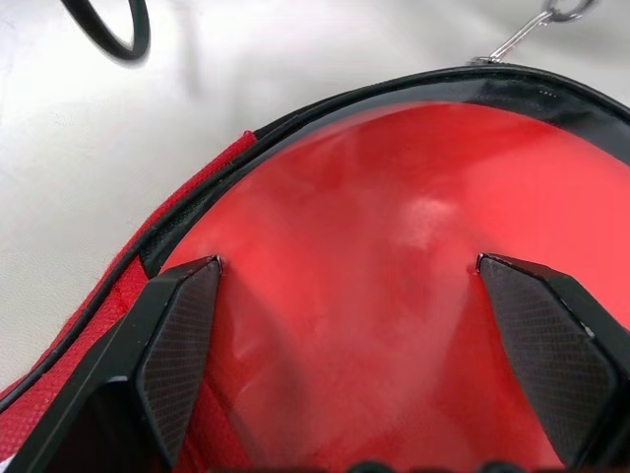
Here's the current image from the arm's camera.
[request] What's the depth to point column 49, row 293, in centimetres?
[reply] approx. 11.4 cm
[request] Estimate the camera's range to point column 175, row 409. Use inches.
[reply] approx. 2.8 in
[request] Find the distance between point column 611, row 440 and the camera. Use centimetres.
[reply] approx. 6.1 cm
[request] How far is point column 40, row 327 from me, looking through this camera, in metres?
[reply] approx. 0.110 m
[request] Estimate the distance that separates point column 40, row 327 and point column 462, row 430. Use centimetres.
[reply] approx. 11.5 cm
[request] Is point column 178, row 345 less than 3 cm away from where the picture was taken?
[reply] no
